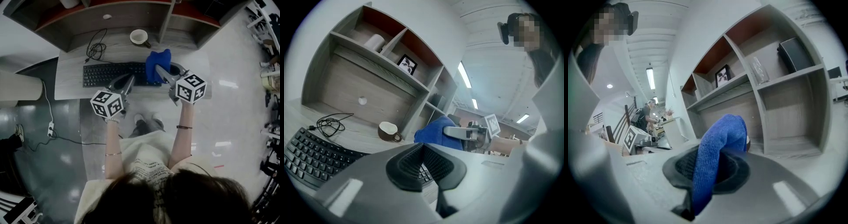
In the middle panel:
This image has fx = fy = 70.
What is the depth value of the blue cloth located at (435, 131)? Maybe 0.178 meters.
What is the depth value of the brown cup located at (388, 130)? Maybe 0.287 meters.
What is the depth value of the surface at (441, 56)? Maybe 0.531 meters.
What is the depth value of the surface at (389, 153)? Maybe 0.062 meters.
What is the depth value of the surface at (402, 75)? Maybe 0.309 meters.
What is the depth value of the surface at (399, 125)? Maybe 0.479 meters.
